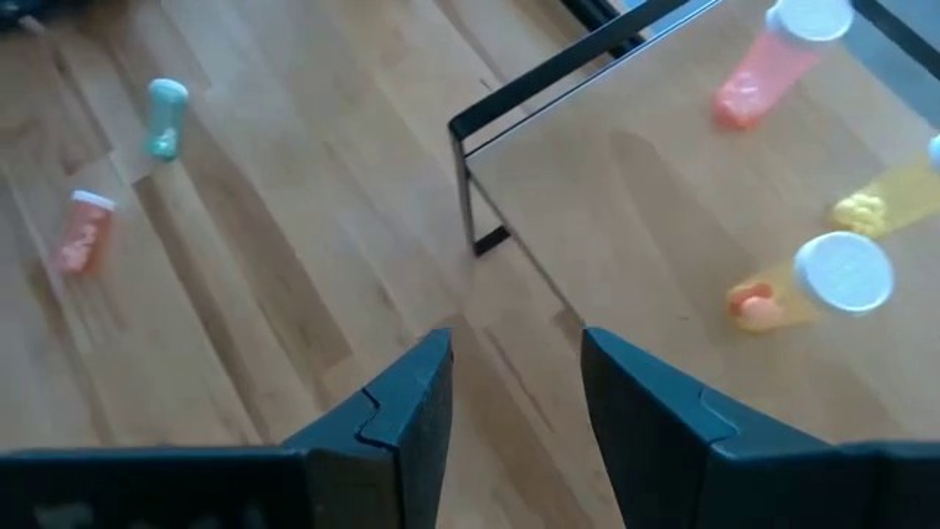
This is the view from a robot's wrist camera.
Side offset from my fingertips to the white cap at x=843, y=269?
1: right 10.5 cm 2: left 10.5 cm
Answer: 1
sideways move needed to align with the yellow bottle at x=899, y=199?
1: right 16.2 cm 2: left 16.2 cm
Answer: 1
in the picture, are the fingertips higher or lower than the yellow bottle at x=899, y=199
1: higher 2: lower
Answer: 2
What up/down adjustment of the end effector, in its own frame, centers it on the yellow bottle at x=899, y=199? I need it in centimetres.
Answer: up 1.3 cm
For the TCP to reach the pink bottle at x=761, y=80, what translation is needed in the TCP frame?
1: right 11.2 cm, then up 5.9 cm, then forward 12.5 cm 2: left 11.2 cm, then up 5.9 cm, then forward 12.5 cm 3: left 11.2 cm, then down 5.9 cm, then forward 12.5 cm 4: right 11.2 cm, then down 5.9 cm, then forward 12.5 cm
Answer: 1
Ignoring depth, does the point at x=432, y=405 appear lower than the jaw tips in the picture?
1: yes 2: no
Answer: 1
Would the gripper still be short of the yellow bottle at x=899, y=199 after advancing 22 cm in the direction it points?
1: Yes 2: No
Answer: 2
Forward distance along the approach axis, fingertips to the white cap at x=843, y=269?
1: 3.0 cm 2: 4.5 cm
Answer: 2
